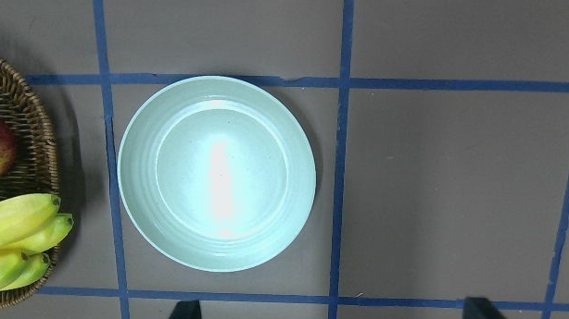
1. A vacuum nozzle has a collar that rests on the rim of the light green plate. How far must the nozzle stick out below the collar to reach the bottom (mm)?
about 18 millimetres
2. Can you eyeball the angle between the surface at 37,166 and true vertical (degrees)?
about 63°
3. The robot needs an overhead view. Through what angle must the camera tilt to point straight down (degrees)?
about 10°
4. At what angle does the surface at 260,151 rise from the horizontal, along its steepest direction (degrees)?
about 2°
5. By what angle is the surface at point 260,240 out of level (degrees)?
about 24°
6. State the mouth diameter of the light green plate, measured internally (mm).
about 183 millimetres
